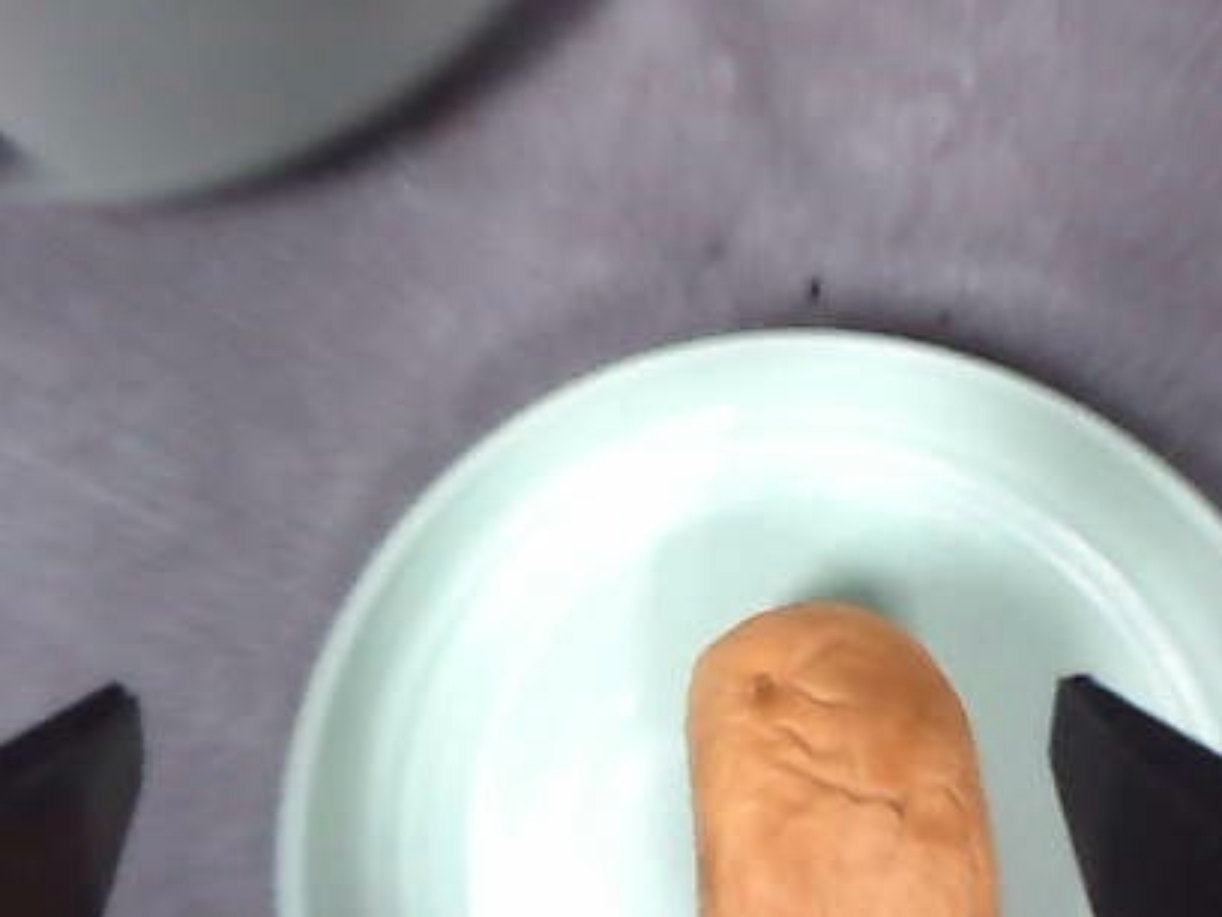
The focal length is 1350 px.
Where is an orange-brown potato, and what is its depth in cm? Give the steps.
Location: (849, 876)
Edges: (697, 877), (993, 854)
Size in the image = √((993 − 697)² + (877 − 854)²) = 297 px
Real size ≈ 4.9 cm
Distance = focal length × real size ÷ size in the image = 1350 × 4.9 ÷ 297 = 22.3 cm
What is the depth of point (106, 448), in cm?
32.6
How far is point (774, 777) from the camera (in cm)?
22.5
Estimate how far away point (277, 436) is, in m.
0.32
